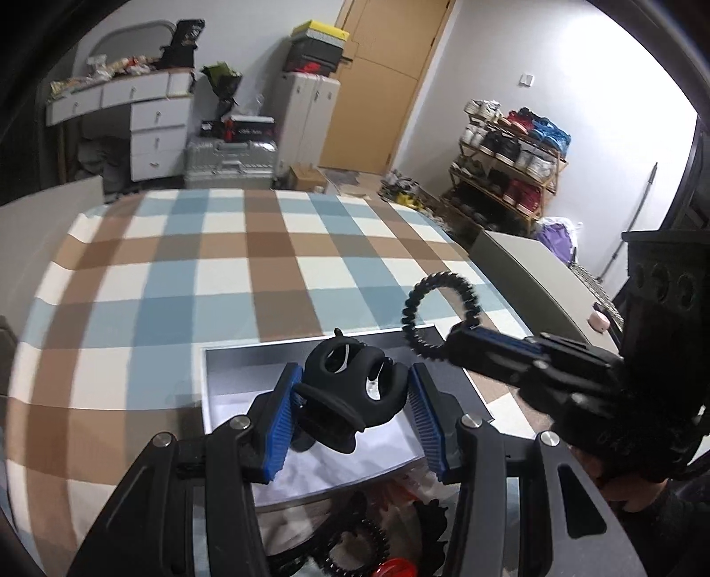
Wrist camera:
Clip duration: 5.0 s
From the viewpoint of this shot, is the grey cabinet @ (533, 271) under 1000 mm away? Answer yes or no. yes
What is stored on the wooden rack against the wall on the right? Pairs of shoes
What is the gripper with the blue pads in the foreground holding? A black hair clip
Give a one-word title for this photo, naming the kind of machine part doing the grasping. Gripper
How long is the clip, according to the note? 5.0 s
